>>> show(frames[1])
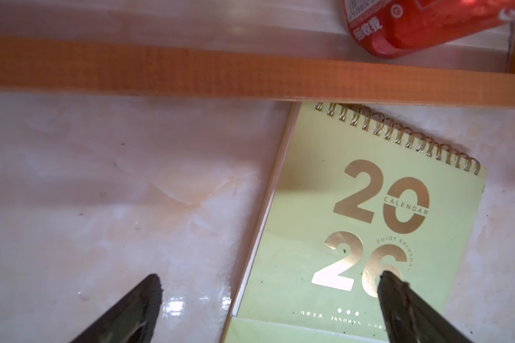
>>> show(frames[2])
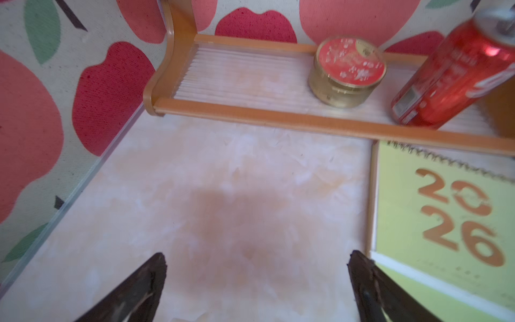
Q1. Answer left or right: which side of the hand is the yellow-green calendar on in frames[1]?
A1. right

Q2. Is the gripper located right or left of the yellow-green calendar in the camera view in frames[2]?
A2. left

